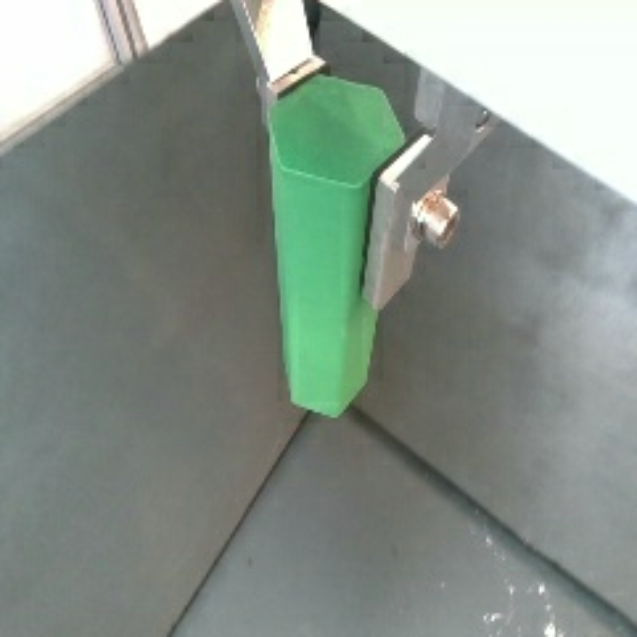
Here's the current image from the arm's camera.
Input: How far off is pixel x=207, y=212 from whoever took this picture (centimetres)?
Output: Around 26.7 centimetres.
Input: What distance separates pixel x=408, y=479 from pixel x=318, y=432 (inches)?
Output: Around 2.7 inches.
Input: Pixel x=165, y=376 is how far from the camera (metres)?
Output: Around 0.245 metres.
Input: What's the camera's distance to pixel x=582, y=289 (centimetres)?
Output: Around 23.6 centimetres.
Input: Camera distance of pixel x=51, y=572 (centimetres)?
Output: Around 20.7 centimetres.
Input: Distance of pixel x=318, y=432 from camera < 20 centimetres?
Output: Nope.
